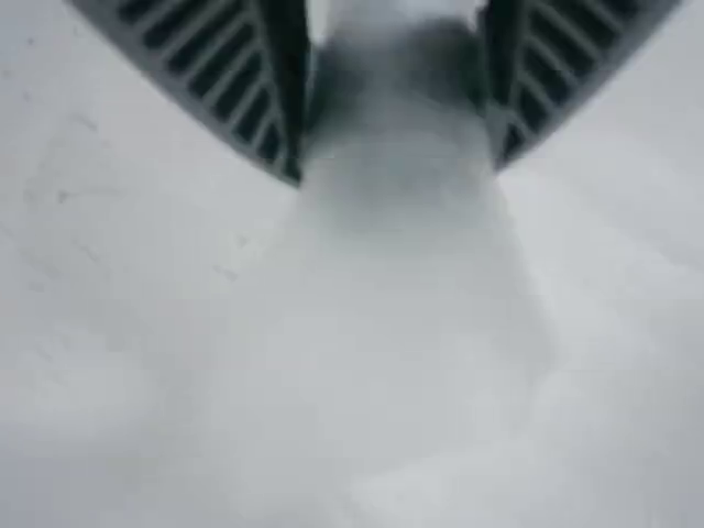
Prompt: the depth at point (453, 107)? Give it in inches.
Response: 4.8 in

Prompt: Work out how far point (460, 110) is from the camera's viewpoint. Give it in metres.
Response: 0.122 m

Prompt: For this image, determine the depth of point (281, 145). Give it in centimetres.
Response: 12.7 cm

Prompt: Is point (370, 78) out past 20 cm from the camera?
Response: nope

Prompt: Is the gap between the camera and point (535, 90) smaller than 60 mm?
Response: nope

